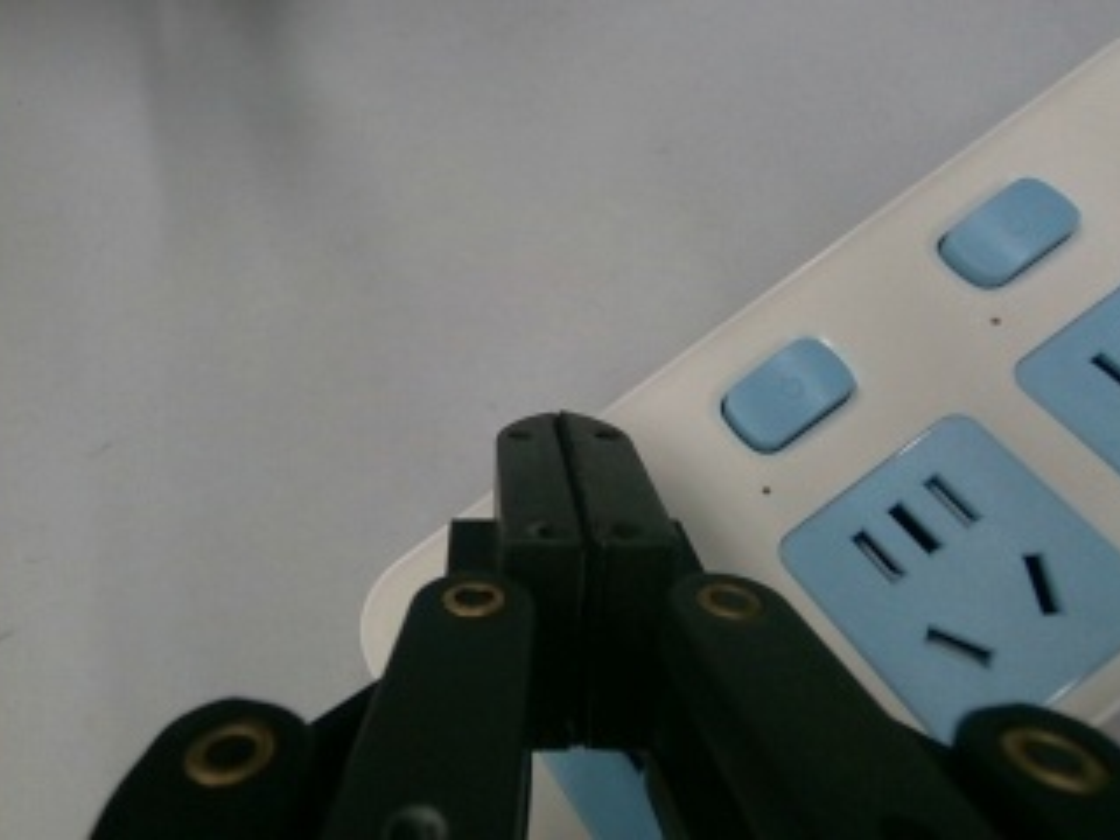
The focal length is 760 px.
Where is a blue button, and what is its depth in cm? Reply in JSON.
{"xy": [1006, 236], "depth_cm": 11.3}
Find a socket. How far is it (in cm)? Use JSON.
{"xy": [981, 596], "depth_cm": 9.8}
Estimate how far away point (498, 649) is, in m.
0.063
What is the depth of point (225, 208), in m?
0.190
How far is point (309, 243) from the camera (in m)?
0.180
